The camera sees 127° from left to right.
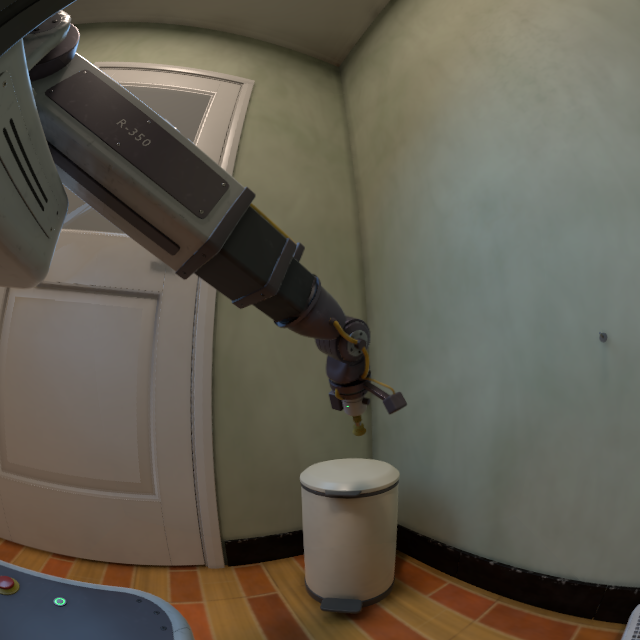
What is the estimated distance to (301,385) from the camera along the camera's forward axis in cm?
89.2

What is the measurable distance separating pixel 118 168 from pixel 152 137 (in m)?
0.05

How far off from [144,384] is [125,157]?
675mm

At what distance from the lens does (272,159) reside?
1.04 meters

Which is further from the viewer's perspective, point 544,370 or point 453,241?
point 453,241

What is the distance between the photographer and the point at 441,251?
29.92 inches

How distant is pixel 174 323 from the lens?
759 mm

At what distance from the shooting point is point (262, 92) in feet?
3.67

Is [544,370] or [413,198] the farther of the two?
[413,198]

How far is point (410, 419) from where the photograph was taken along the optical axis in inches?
31.91

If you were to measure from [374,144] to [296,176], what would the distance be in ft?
1.26

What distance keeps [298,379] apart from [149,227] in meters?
0.72

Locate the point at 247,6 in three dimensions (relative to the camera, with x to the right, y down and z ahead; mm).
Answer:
(-447, -1934, 973)

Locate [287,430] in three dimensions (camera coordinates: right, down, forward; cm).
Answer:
(-10.0, 33.9, 83.7)

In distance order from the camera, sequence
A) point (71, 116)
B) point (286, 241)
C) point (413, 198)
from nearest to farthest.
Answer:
point (71, 116) → point (286, 241) → point (413, 198)

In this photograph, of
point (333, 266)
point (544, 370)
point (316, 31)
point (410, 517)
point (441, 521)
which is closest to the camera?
point (544, 370)

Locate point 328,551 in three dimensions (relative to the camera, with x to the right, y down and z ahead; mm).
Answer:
(19, 526, 508)

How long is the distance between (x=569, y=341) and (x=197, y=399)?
35.66 inches

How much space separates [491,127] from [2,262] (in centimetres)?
98.0

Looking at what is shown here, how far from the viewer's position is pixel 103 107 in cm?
16.8

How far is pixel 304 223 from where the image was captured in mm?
1038

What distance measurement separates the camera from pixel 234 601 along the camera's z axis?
459mm

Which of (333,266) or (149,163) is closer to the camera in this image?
(149,163)
